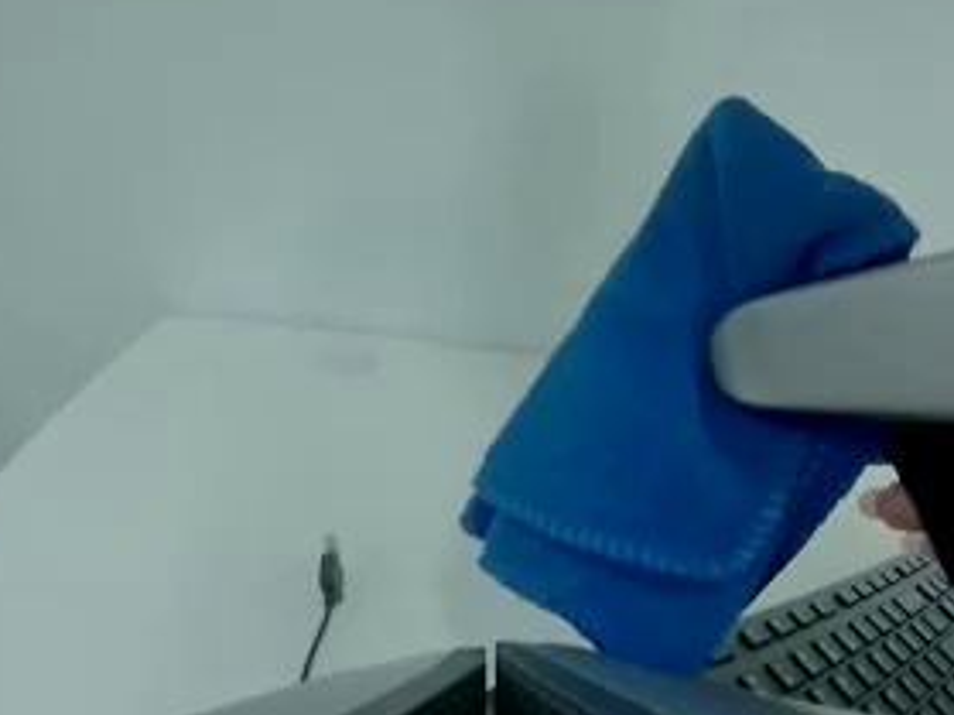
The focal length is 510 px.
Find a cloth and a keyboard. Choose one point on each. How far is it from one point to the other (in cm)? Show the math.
Cloth: pixel (637, 501), depth: about 12.1 cm
Keyboard: pixel (894, 641), depth: about 20.9 cm
Offset in the image plane: about 19.4 cm
Depth offset = 20.9 - 12.1 = 8.8 cm
Total distance = sqrt(offset in the image plane^2 + depth offset^2) = sqrt(19.4^2 + 8.8^2) = 21.3 cm
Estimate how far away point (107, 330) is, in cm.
48.2
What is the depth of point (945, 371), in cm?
7.3
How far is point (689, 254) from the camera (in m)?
0.117
